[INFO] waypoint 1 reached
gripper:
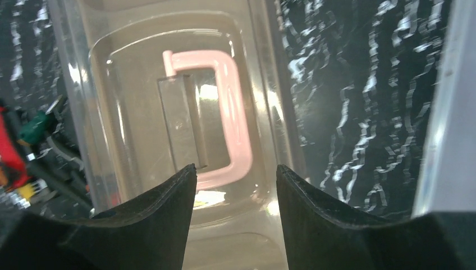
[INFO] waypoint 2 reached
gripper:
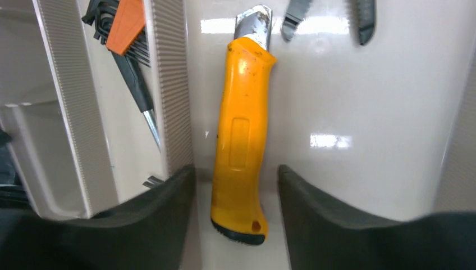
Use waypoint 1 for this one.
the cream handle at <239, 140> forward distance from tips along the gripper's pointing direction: 5 cm
